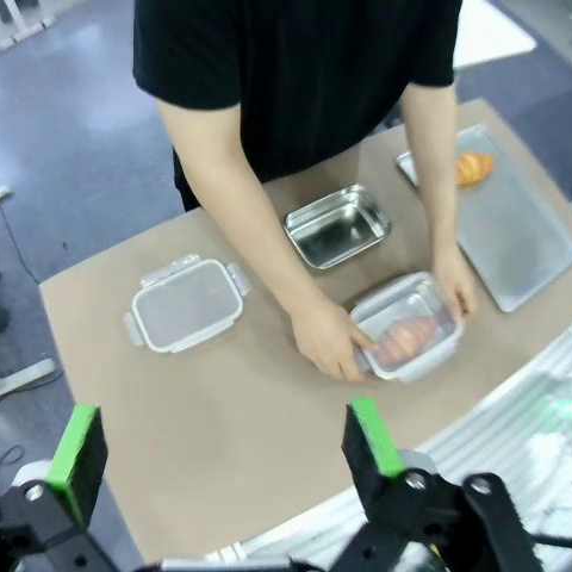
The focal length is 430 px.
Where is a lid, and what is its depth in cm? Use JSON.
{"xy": [190, 300], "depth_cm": 78.5}
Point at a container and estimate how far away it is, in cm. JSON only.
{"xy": [340, 225], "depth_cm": 82.8}
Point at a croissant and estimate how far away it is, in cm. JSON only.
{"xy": [472, 166], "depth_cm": 81.1}
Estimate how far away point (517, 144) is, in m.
0.886
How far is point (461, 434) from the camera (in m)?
0.785
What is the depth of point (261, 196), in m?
0.603
